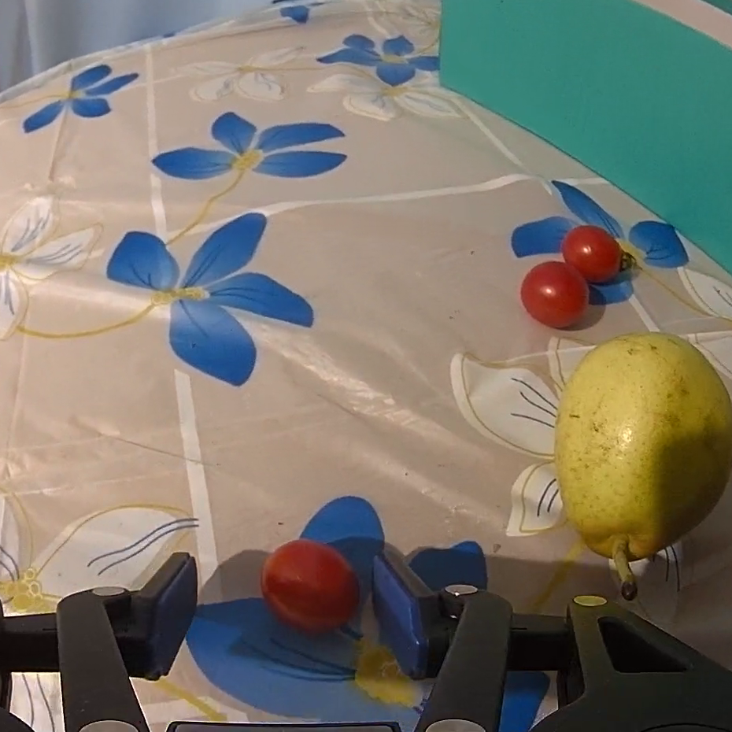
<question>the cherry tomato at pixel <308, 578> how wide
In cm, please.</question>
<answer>2.6</answer>
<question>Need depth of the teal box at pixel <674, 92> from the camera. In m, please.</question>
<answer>0.207</answer>
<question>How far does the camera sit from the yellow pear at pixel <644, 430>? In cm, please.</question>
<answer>13.3</answer>
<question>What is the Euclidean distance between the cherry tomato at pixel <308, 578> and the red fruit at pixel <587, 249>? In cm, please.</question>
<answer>18.6</answer>
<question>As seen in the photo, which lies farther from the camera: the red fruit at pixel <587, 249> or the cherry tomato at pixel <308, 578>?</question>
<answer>red fruit</answer>
